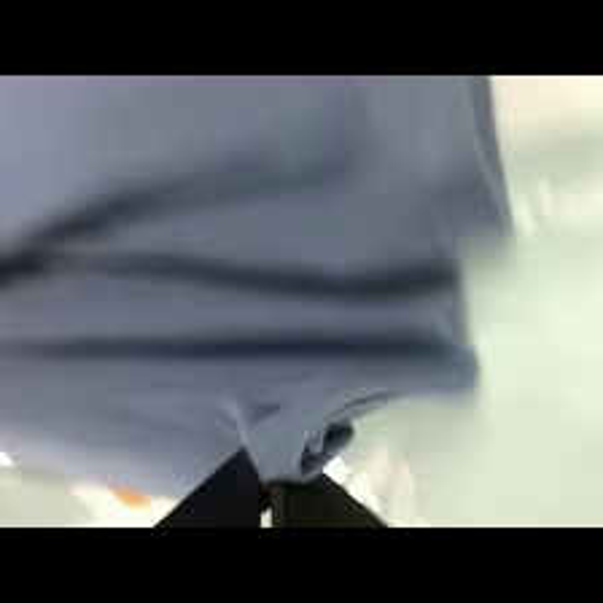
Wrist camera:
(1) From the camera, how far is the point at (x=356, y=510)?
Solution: 13.9 centimetres.
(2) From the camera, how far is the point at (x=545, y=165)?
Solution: 18.8 centimetres.
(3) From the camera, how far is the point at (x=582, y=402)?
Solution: 21.1 centimetres.
